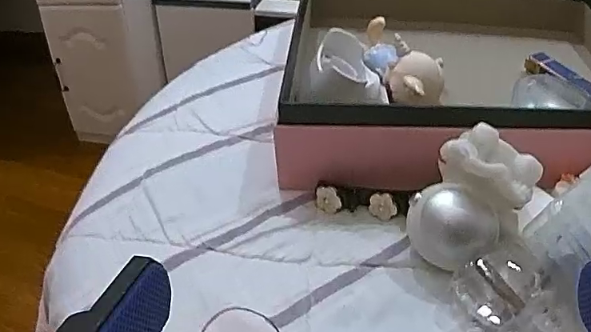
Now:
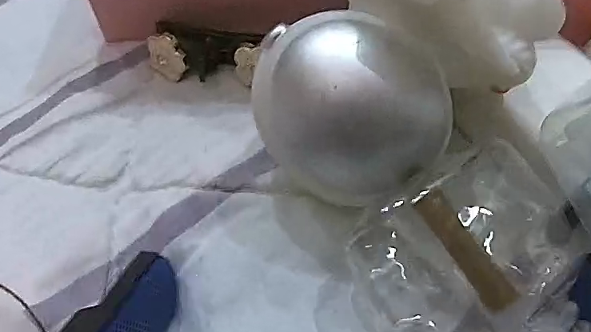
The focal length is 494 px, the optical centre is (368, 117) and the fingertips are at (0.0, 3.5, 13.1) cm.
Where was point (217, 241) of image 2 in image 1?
[370, 287]
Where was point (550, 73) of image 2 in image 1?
[536, 200]
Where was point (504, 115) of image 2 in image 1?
[512, 224]
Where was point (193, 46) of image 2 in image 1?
[347, 194]
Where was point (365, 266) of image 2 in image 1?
[459, 295]
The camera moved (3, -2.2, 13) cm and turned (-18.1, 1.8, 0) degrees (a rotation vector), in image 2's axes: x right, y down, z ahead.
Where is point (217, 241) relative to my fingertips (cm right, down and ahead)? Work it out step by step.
Same point in image 1: (370, 287)
Lens distortion: small
Corrected for the turn = (370, 287) rotated by (18.1, -1.8, 0) degrees = (355, 125)
Disparity in x = 355 - 217 = 138 px
Pixels from centre = 355 - 368 = -13 px
Depth = (focal length · move right - pixels from centre · move ahead) / disparity = (494 · 3 - (-13) · 13) / 138 = (1482 - (-169)) / 138 = 1651 / 138 = 12.0 cm
Right of the camera ≈ -3.9 cm
Down from the camera ≈ 3.2 cm
Offset = (right, down, depth) - fingertips = (-3.9, 3.2, 12.0) - (0.0, 3.5, 13.1) = (-3.9, -0.3, -1.1) cm
Is that point where the fingertips would close? maybe
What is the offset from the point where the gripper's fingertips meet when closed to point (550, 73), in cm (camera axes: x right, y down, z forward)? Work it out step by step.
Same point in image 1: (536, 200)
Lens distortion: too large to triangulate
Estimated depth ≈ 13.0 cm
Right of the camera ≈ 5.1 cm
Down from the camera ≈ -1.2 cm
Offset = (right, down, depth) - fingertips = (5.1, -1.2, 13.0) - (0.0, 3.5, 13.1) = (5.1, -4.7, -0.1) cm
Is that point where the fingertips would close? no
